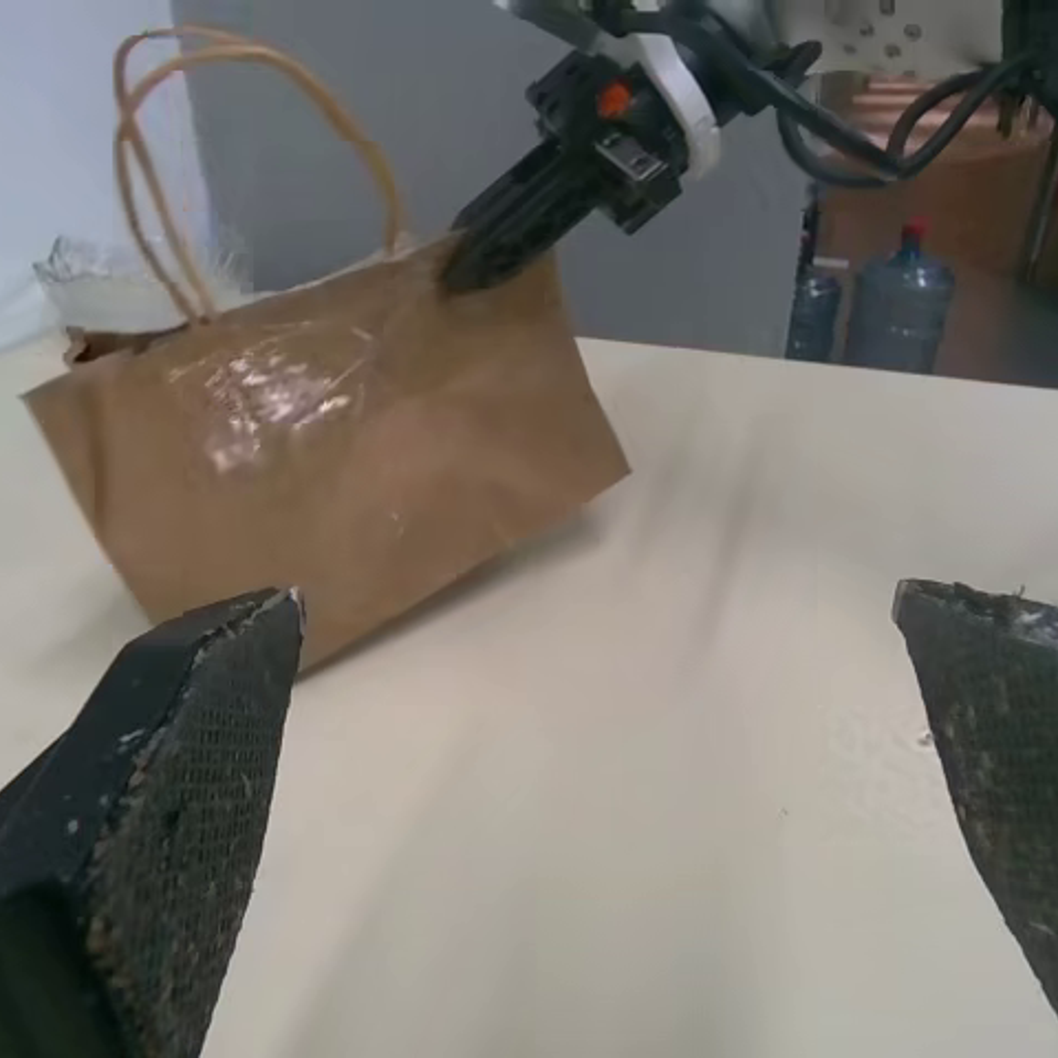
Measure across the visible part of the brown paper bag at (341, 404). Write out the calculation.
Real span ~ 21.2 cm
Edges: (103, 543), (557, 280)
Span in pixels = sqrt((557 - 103)**2 + (543 - 280)**2) = 525 px
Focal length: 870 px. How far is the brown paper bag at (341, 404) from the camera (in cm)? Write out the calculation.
Distance = focal length * real span / span in pixels = 870 * 21.2 / 525 = 35.1 cm
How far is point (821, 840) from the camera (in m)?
0.263
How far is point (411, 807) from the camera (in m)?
0.277
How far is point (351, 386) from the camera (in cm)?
33.9
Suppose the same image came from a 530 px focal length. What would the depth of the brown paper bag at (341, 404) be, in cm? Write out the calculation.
Distance = focal length * real span / span in pixels = 530 * 21.2 / 525 = 21.4 cm
